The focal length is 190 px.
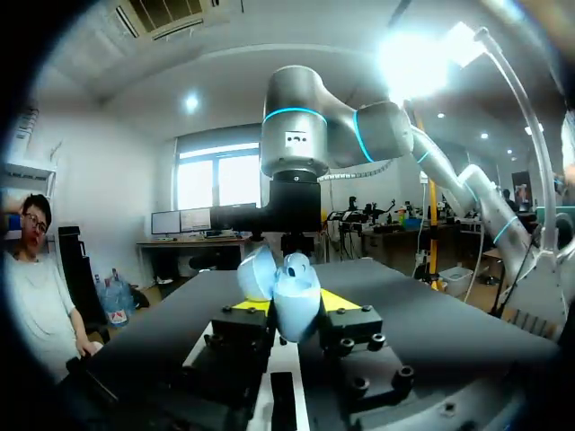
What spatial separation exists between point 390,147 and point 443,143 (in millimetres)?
4255

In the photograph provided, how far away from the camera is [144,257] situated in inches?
83.07

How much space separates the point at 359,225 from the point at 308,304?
1.891 meters

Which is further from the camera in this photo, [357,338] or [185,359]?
[185,359]

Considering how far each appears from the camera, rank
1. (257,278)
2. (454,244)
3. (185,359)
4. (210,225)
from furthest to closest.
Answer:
(210,225), (454,244), (185,359), (257,278)

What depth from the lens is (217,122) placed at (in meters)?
2.497

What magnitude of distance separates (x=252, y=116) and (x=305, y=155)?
280.3 centimetres

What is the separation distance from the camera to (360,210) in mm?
1818

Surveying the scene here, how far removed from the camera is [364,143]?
11.36 inches

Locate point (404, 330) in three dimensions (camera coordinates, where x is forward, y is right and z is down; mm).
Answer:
(226, 173, 178)

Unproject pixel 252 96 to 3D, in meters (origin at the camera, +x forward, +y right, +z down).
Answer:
(2.035, -0.570, -1.600)

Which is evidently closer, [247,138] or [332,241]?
[332,241]

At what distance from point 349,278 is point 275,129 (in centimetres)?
45.3

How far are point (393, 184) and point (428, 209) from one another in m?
0.732

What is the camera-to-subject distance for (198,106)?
1979 mm

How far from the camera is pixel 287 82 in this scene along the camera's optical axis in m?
0.232

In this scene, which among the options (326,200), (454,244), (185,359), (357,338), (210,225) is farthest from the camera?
(326,200)

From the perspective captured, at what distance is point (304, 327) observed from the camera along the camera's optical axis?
0.309 ft

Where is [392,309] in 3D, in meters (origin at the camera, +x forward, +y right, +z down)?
(0.304, 0.187, 0.175)

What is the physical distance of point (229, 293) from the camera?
1.509 feet

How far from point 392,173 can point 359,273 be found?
2.773 m

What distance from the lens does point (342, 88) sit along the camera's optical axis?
77.03 inches
